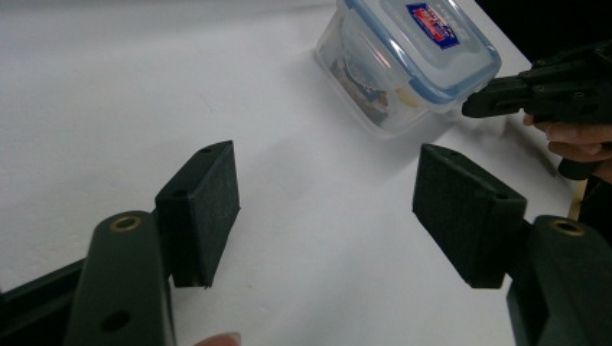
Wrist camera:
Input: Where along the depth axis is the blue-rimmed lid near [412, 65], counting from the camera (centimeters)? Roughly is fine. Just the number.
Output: 16
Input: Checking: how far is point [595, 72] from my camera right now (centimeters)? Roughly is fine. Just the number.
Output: 23
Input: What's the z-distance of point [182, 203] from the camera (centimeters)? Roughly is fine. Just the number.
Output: 7
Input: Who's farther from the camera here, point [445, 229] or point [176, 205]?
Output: point [445, 229]
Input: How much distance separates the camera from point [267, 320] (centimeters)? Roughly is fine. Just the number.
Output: 12
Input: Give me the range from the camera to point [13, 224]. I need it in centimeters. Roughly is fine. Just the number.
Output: 10
